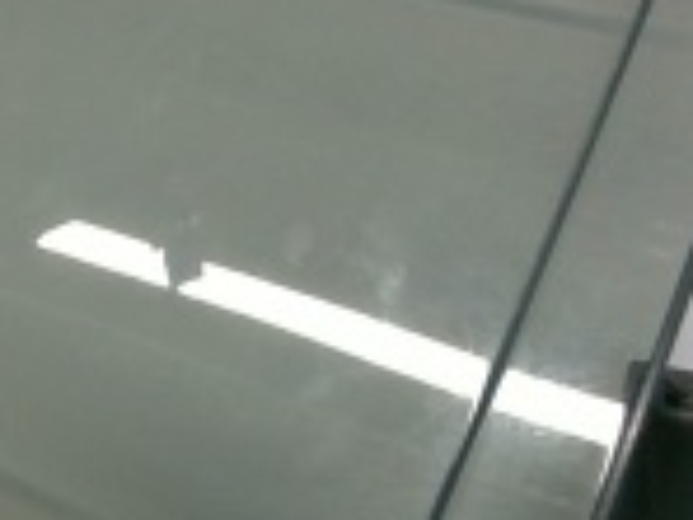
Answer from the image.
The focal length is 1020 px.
How far into the scene is the surface at x=479, y=512, counting from the camera? Answer in a sentence. It's 11.1 centimeters away.
Judging from the image, how far is the surface at x=479, y=119 from the surface at x=667, y=274? Answer in a sentence. It's about 2.6 centimeters.
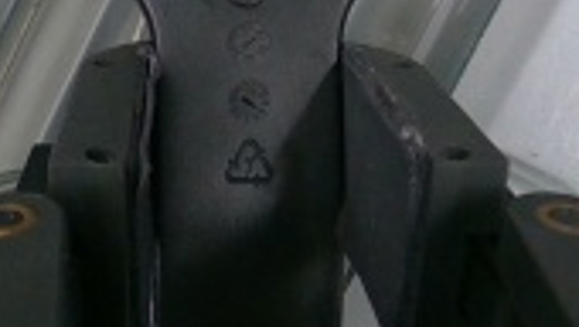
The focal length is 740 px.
How far into the scene is the surface at x=308, y=114, counting from the camera? Answer in a sentence. It's 9.4 centimeters away.
Judging from the image, how far is the surface at x=492, y=226 from the surface at x=253, y=39? Answer in a sentence. It's about 3.6 centimeters.
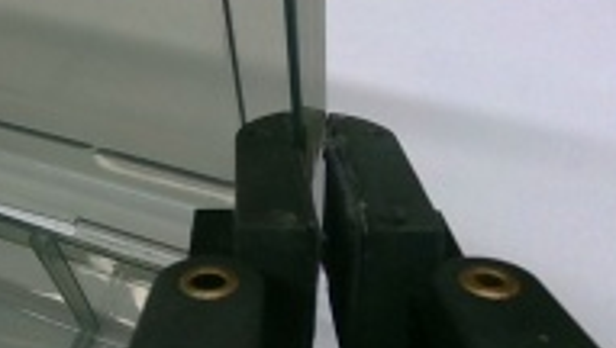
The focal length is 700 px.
How far into the scene is the surface at x=185, y=330, counting from the camera? Answer in a sentence. It's 6.3 centimeters away.
Judging from the image, how far is the surface at x=91, y=172 from the surface at x=437, y=327? Answer in a sentence. It's about 8.3 centimeters.
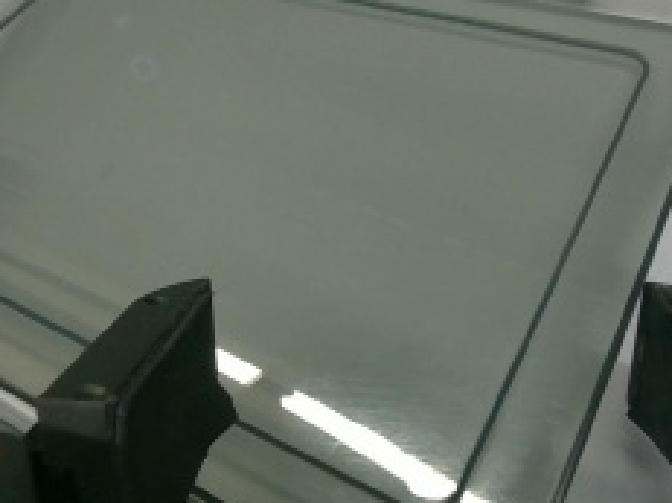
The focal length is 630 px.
How far into the scene is the surface at x=330, y=260, counting from the camera? Answer in a sentence. It's 13.4 centimeters away.
Judging from the image, how far is the surface at x=330, y=260 from the surface at x=306, y=277? Answer in a sentence. It's about 0.6 centimeters.
